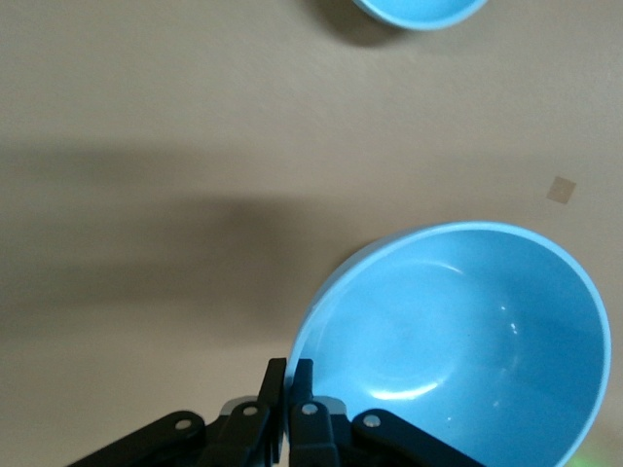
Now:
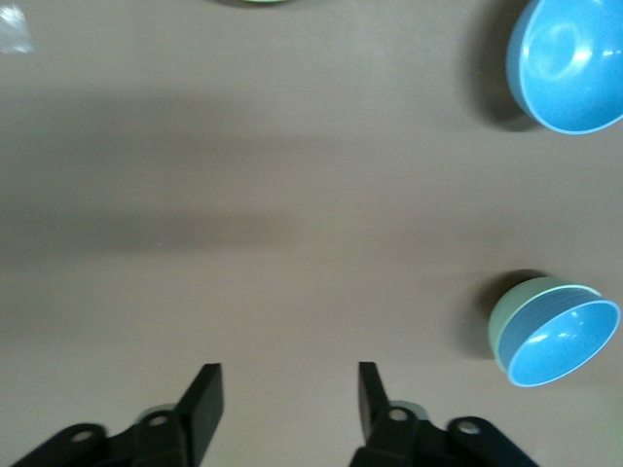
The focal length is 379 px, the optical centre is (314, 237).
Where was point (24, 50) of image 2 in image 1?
out of view
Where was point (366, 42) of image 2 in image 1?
out of view
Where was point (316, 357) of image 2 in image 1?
[127, 361]
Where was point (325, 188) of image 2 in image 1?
[97, 111]
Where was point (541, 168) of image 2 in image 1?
[399, 101]
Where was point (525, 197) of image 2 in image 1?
[383, 139]
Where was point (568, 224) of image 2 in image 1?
[444, 178]
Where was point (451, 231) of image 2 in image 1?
[290, 181]
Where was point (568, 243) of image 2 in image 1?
[447, 204]
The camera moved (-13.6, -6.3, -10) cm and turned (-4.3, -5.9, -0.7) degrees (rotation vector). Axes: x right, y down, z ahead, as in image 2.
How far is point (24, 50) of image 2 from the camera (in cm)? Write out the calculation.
In image 1: out of view, so can't triangulate
Depth by eye ~ 29.4 cm
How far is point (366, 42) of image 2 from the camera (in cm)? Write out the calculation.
In image 1: out of view, so can't triangulate
Depth by eye ~ 32.4 cm
